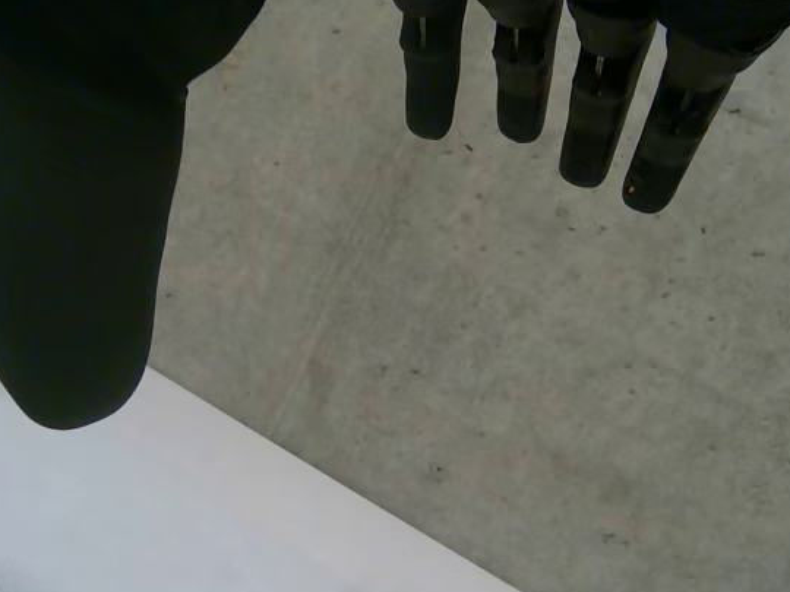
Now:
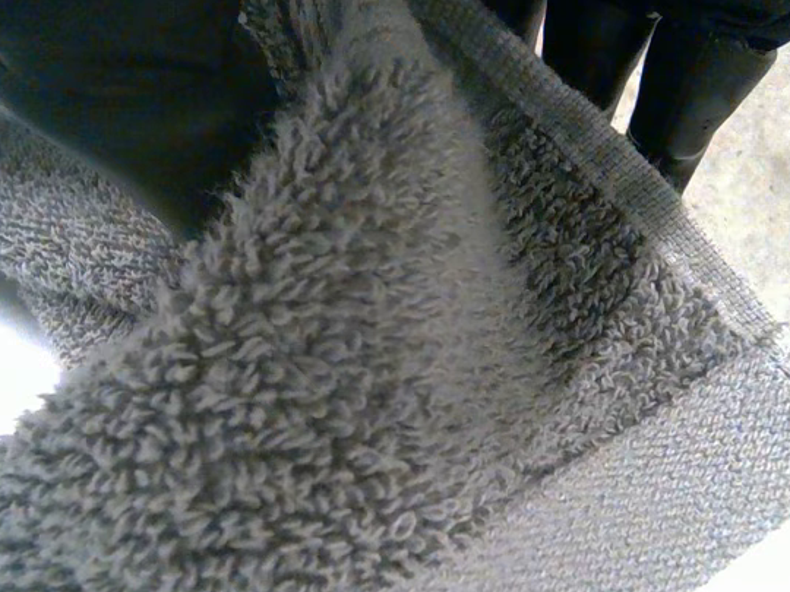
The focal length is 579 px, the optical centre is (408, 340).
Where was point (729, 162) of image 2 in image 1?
[519, 460]
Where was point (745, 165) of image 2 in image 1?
[532, 462]
